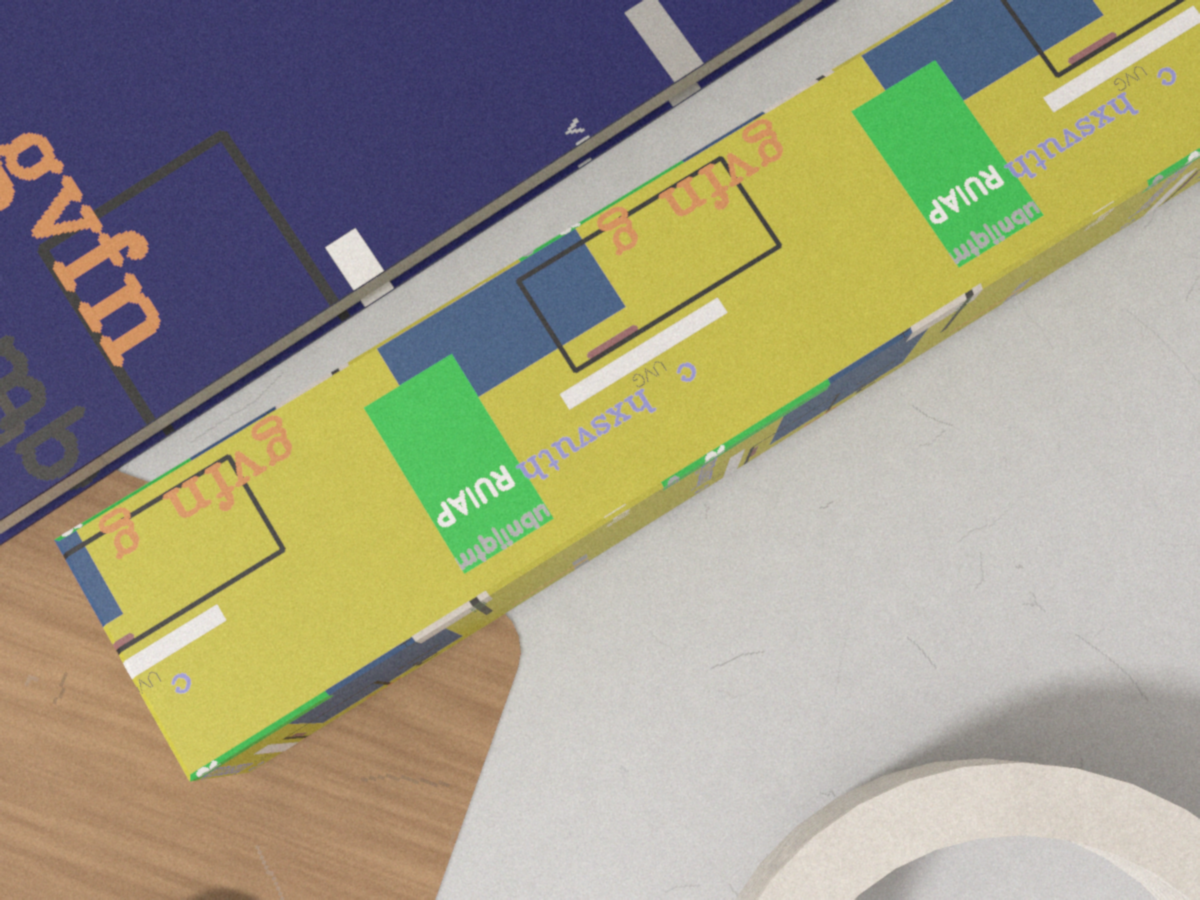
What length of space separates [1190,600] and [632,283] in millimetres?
110

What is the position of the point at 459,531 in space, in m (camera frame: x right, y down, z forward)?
(-0.021, 0.012, 0.229)

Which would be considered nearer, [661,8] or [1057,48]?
[1057,48]

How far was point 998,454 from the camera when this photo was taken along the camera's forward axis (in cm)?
26.6

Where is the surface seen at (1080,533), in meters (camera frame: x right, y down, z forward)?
(0.081, 0.014, 0.264)

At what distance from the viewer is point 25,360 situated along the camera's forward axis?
0.855ft

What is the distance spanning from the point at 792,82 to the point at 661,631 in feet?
0.330

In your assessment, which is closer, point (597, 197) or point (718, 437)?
point (718, 437)

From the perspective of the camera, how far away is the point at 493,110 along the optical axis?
0.266 metres

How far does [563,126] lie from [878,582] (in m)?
0.094

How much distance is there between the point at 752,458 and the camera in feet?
0.867

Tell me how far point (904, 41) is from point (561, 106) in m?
0.060

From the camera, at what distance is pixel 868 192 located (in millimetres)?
236

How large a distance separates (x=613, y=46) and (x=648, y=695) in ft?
0.363

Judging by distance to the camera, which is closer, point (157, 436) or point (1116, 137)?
point (1116, 137)

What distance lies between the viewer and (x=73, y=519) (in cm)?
26.8

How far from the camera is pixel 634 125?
0.276m

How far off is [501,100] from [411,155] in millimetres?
18

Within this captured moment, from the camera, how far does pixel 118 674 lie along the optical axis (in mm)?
263

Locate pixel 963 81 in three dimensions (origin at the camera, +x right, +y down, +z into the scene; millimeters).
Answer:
(56, -56, 238)

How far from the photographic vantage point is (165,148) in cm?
26.6
